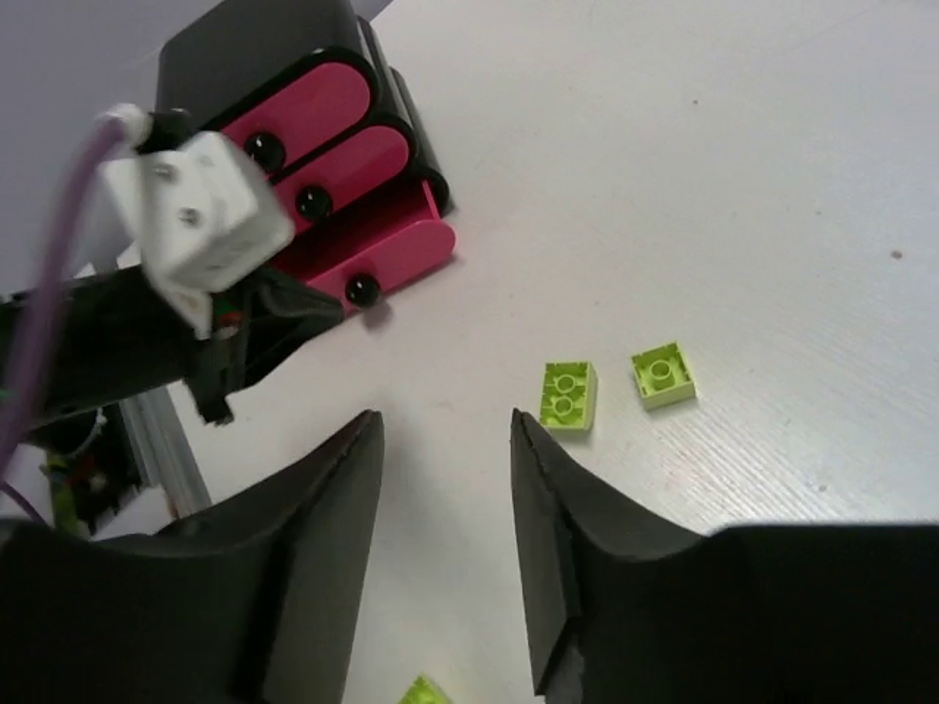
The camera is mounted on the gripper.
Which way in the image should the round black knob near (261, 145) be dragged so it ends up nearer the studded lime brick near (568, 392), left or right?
right

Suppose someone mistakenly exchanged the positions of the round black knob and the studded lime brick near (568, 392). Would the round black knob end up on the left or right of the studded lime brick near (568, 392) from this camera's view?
right

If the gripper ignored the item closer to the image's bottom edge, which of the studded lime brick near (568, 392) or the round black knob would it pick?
the round black knob

